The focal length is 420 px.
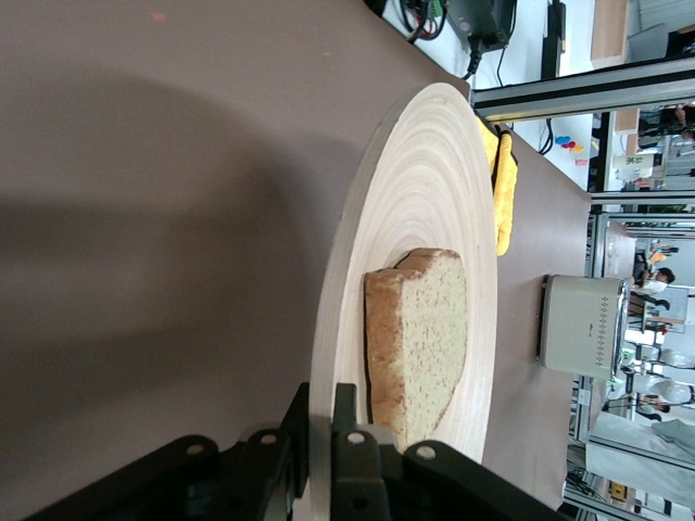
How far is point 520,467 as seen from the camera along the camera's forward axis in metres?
1.048

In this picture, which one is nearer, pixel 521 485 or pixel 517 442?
pixel 517 442

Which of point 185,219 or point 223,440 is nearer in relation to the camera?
point 185,219

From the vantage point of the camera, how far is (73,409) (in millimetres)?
222

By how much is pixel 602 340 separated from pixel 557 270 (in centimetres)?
28.6

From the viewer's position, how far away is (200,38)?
26.9 centimetres

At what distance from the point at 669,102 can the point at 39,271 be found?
641 millimetres

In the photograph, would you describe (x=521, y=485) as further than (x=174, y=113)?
Yes

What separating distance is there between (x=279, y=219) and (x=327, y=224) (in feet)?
0.195

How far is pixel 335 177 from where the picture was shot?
0.387 meters

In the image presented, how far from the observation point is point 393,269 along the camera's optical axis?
0.733 feet

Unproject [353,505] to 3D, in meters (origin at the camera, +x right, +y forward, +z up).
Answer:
(0.001, 0.085, -0.049)

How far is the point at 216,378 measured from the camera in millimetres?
295

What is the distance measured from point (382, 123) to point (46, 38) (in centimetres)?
17.0

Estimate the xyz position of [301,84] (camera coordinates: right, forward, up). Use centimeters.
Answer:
(-4.1, 34.4, 14.9)

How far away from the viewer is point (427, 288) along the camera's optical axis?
0.799 ft

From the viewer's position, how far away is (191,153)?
0.270 metres

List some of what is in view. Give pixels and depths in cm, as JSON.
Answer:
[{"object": "plate", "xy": [418, 206], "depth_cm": 26.2}, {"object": "toast", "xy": [422, 337], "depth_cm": 23.8}]
